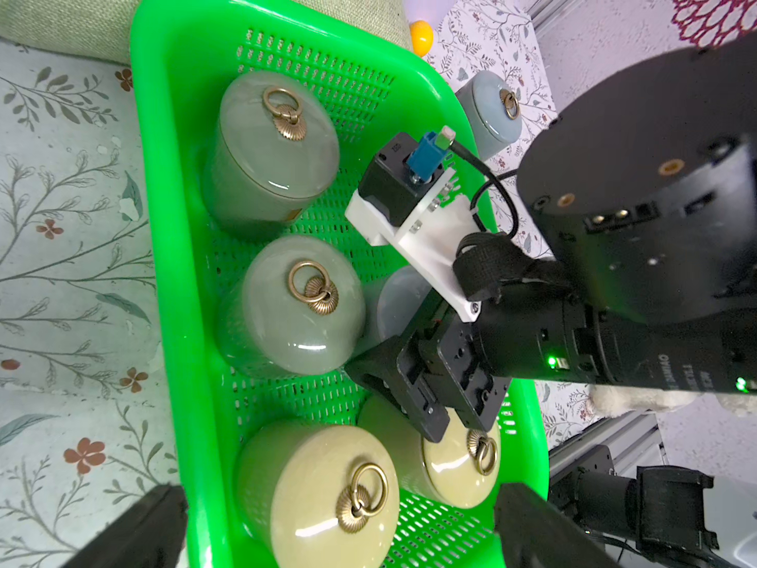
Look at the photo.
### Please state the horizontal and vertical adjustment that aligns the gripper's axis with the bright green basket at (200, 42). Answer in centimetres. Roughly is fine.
9 centimetres left, 13 centimetres up.

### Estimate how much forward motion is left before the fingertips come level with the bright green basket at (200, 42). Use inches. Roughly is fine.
7 inches.

